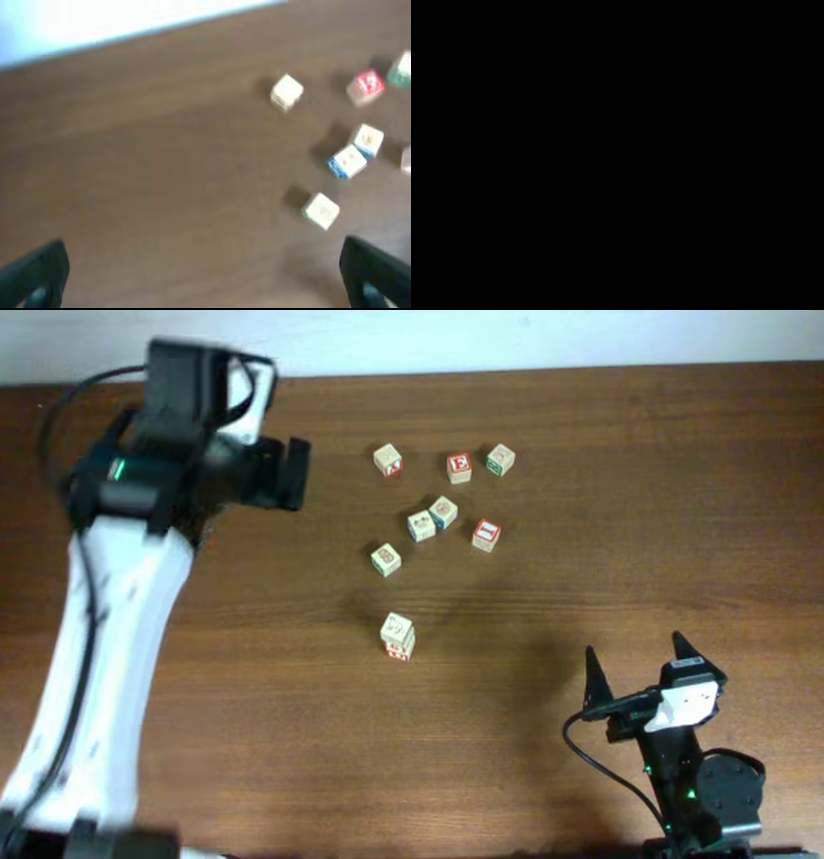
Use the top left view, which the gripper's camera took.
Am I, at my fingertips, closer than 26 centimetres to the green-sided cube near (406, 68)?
no
